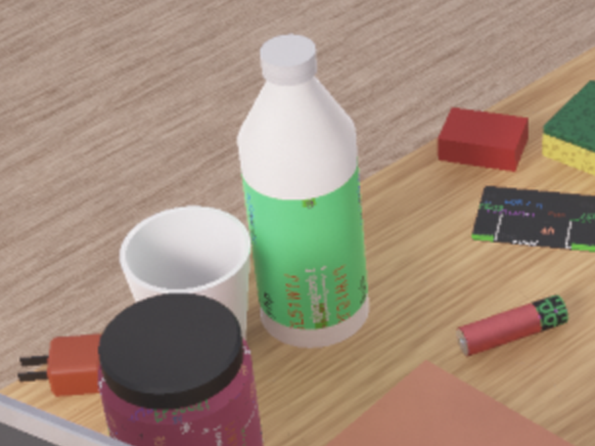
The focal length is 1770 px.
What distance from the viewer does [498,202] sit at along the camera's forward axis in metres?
1.140

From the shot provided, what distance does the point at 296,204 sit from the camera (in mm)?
982

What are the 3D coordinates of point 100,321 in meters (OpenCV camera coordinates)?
(-0.274, 0.138, 2.481)

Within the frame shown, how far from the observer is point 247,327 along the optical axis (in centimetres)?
107.2

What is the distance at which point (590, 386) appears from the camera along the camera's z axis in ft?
3.317

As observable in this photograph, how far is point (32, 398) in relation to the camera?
1.041m

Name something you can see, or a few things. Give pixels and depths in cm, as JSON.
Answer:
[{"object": "jar", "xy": [184, 388], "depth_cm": 84.4}]

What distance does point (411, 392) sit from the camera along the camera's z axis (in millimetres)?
1010

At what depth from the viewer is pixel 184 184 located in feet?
8.851

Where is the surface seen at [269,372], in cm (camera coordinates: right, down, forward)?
(-1.7, 8.8, 104.1)

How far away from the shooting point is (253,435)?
2.932 feet
